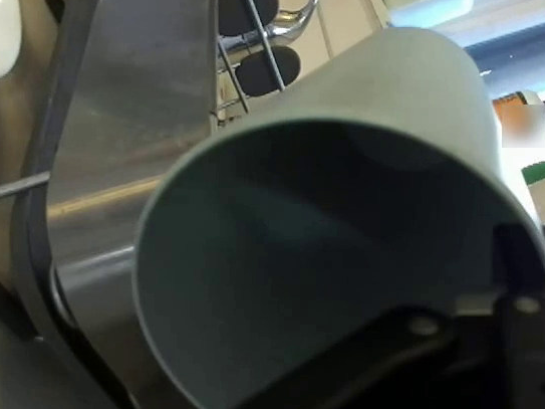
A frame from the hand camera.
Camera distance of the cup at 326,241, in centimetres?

22.3

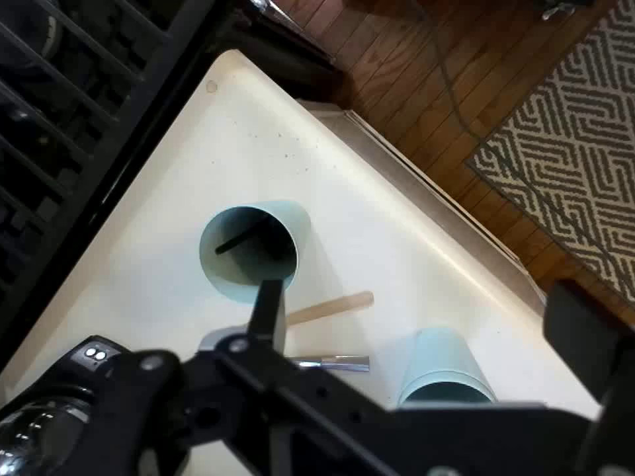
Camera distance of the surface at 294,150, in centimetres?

51.2

